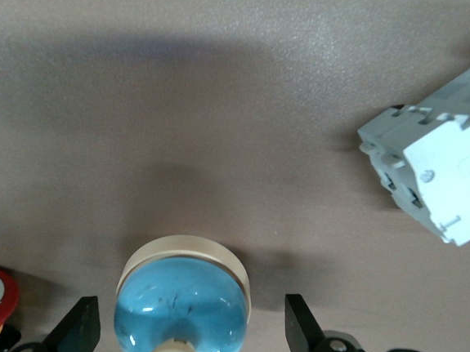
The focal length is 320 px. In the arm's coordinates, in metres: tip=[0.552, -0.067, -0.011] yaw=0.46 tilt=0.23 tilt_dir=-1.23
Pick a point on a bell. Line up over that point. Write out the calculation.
Bell: at (180, 315)
Spot straight below the gripper: (191, 300)
Offset right in the picture ≈ -0.001 m
Offset up in the picture ≈ 0.024 m, after correcting for the viewing angle (in raw pixels, the point is below the landing spot)
Picture right, in the arm's axes = (cos(yaw), sin(yaw)) = (cos(0.46), sin(0.46)) = (0.896, 0.444)
Picture up, in the arm's axes = (-sin(yaw), cos(yaw)) = (-0.444, 0.896)
Move = offset right · picture right + offset up · picture up = -0.001 · (0.896, 0.444) + 0.024 · (-0.444, 0.896) = (-0.012, 0.021) m
Target = tip + move = (0.552, -0.067) + (-0.012, 0.021) = (0.540, -0.046) m
Length of the move = √((-0.012)² + 0.021²) = 0.024 m
Lined up to begin with (within 0.02 m)? 0.024 ≥ 0.02, so no
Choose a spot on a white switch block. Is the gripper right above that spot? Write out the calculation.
White switch block: at (427, 181)
Spot straight below the gripper: (191, 300)
Offset right in the picture ≈ 0.081 m
Offset up in the picture ≈ 0.078 m
Picture right, in the arm's axes = (cos(yaw), sin(yaw)) = (cos(0.46), sin(0.46)) = (0.896, 0.444)
Picture up, in the arm's axes = (-sin(yaw), cos(yaw)) = (-0.444, 0.896)
Move = offset right · picture right + offset up · picture up = 0.081 · (0.896, 0.444) + 0.078 · (-0.444, 0.896) = (0.038, 0.106) m
Target = tip + move = (0.552, -0.067) + (0.038, 0.106) = (0.590, 0.039) m
Length of the move = √(0.038² + 0.106²) = 0.113 m
Lined up (within 0.02 m)? 0.113 ≥ 0.02, so no
